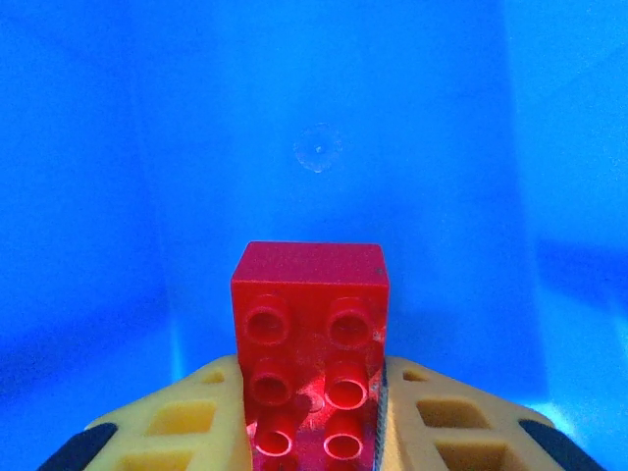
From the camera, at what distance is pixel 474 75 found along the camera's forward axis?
0.118m

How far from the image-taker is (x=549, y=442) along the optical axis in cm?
5.6

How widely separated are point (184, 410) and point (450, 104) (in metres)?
0.111

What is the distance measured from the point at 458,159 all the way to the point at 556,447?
0.084 m

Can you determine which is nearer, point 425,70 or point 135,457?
point 135,457

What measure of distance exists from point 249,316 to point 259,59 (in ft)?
0.298

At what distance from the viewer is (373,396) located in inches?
3.25

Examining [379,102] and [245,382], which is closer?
[245,382]

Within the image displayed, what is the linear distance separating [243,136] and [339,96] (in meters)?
0.034

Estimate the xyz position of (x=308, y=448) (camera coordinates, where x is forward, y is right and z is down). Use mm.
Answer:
(89, 0, 49)

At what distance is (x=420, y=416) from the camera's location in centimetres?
6.5

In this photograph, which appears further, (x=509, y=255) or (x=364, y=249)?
(x=509, y=255)

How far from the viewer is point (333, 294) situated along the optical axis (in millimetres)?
77

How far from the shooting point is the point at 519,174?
0.382 feet

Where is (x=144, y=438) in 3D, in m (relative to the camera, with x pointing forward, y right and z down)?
(0.059, -0.025, 0.031)

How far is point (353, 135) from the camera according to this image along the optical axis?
0.125 m

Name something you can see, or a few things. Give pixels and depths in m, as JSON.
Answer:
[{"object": "red brick", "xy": [310, 294], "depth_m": 0.077}]

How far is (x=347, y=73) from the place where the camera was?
0.405 ft
